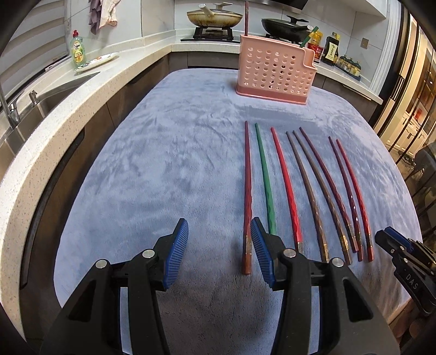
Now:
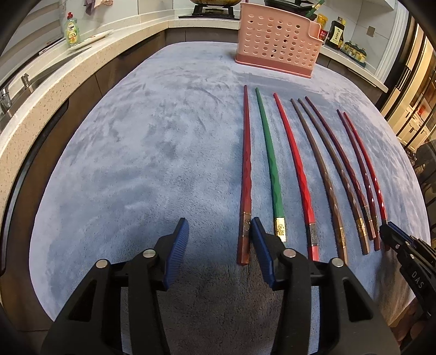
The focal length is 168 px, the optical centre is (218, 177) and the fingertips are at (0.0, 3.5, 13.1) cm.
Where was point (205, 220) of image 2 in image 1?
[217, 242]
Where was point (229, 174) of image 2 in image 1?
[234, 206]
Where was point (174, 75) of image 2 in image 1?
[182, 110]
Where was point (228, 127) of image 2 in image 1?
[233, 165]
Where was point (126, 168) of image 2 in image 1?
[150, 201]
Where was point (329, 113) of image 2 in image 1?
[321, 142]
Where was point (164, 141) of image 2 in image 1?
[181, 178]
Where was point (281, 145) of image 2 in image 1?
[276, 179]
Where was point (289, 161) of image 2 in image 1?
[282, 192]
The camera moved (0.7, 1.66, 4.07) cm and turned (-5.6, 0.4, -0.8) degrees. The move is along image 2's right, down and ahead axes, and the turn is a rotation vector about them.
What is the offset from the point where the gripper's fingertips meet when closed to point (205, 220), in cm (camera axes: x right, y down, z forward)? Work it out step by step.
In image 1: (217, 242)
Lens distortion: small
Without the rotation = (217, 242) rotated by (5.6, -0.4, 0.8) degrees = (215, 224)
Parallax in x = 215 - 205 = 10 px
Pixels from centre = 215 - 218 = -3 px
Depth = (focal length × move right - pixels from centre × move ahead) / parallax = (168 × 0.7 - (-3) × 4.07) / 10 = (117.6 - (-12.21)) / 10 = 129.81 / 10 = 13.0 cm
Right of the camera = (x - centre x) × depth / focal length = (205 - 218) × 13.0 / 168 = -1.0 cm
Down from the camera = (y - centre y) × depth / focal length = (220 - 177) × 13.0 / 168 = 3.3 cm
Offset = (right, down, depth) - fingertips = (-1.0, 3.3, 13.0) - (0.0, 3.5, 13.1) = (-1.0, -0.2, -0.1) cm
Between the fingers? yes
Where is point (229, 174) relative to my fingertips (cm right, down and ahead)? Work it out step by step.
In image 1: (234, 206)
Lens distortion: small
Without the rotation = (234, 206) rotated by (5.6, -0.4, 0.8) degrees = (232, 190)
Parallax in y = 190 - 174 = 16 px
Pixels from centre = 190 - 177 = 13 px
Depth = (focal length × move down - pixels from centre × move ahead) / parallax = (168 × 1.66 - 13 × 4.07) / 16 = (278.88 - 52.91) / 16 = 225.97 / 16 = 14.1 cm
Right of the camera = (x - centre x) × depth / focal length = (229 - 218) × 14.1 / 168 = 0.9 cm
Down from the camera = (y - centre y) × depth / focal length = (174 - 177) × 14.1 / 168 = -0.3 cm
Offset = (right, down, depth) - fingertips = (0.9, -0.3, 14.1) - (0.0, 3.5, 13.1) = (0.9, -3.8, 1.0) cm
Between the fingers? no
